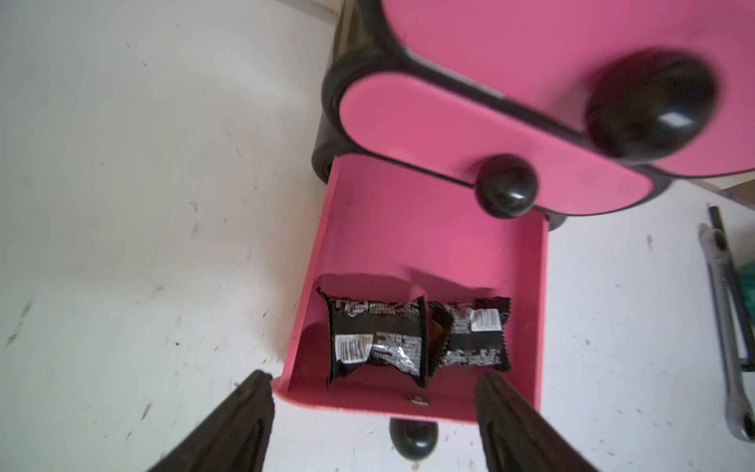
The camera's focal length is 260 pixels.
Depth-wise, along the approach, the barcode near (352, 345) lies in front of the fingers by 5 centimetres.
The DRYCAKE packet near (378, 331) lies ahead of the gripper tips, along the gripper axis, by 5 centimetres.
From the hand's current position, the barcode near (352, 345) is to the left.
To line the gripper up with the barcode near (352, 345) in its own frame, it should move 1 centimetre left and 4 centimetres down.
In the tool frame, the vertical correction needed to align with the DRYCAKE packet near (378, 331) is 3 centimetres down.
